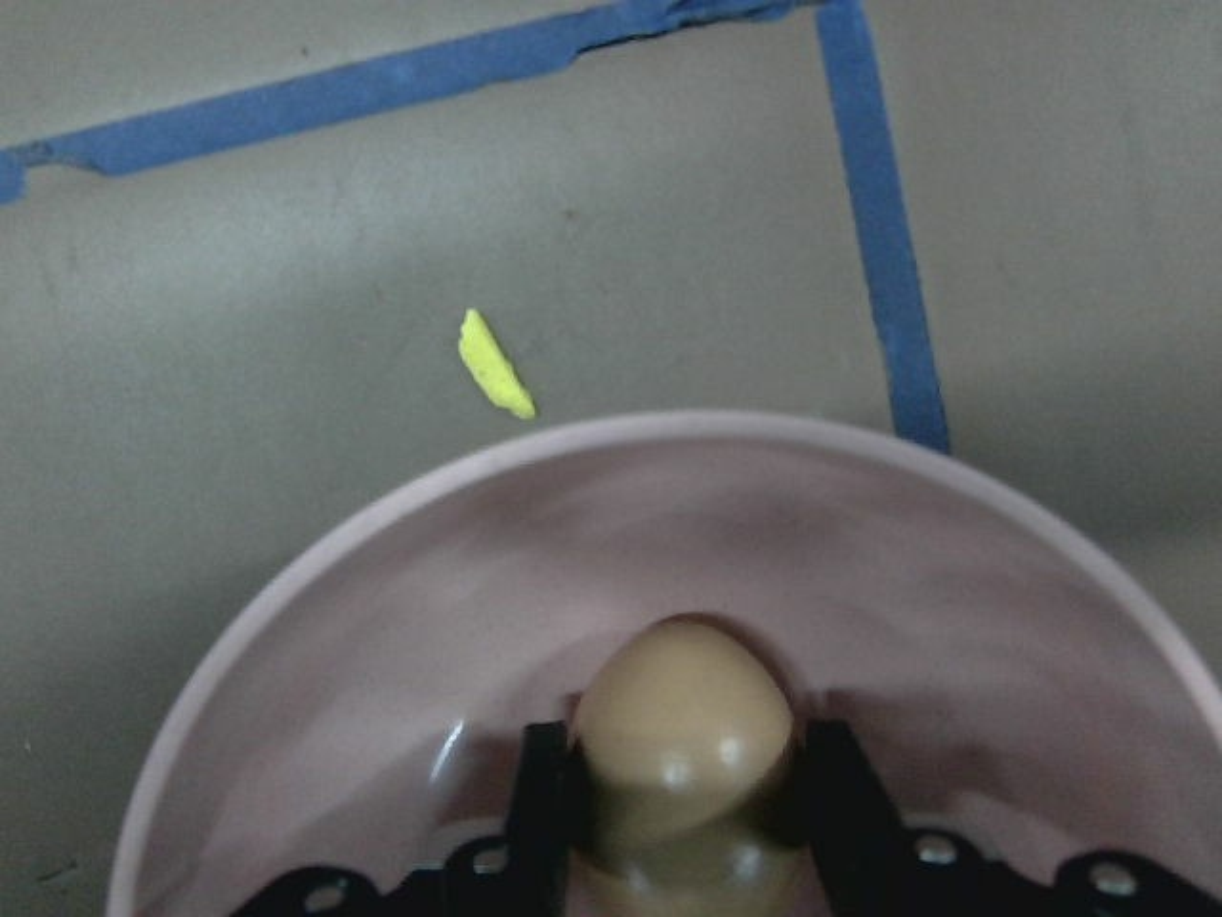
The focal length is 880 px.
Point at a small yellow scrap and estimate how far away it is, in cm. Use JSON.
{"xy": [497, 367], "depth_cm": 17.3}
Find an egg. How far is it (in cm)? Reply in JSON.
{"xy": [684, 736], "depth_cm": 14.3}
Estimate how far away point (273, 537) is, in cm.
17.7
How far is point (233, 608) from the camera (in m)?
0.179
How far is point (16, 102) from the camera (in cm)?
16.9
